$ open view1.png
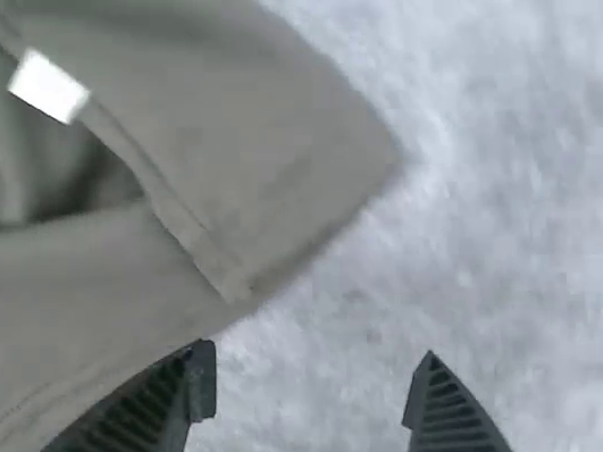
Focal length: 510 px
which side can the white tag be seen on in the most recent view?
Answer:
left
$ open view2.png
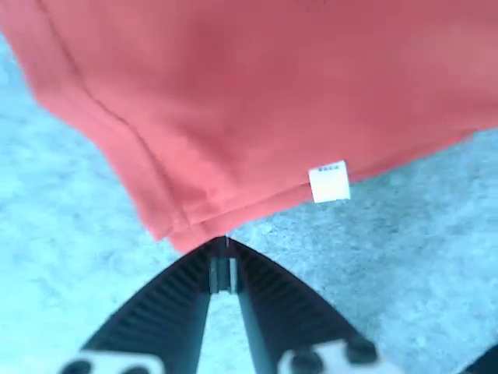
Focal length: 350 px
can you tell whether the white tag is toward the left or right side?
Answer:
right
